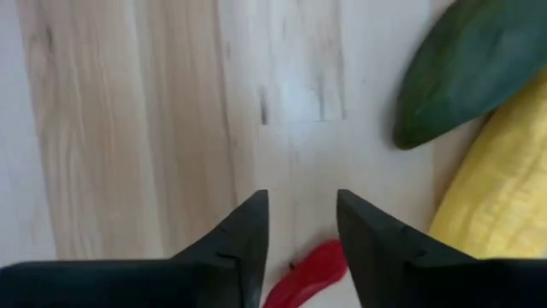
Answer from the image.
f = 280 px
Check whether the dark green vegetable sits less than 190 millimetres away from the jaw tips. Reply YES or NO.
YES
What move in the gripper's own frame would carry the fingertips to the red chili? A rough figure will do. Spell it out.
nine millimetres to the right; thirty-four millimetres down; one millimetre forward
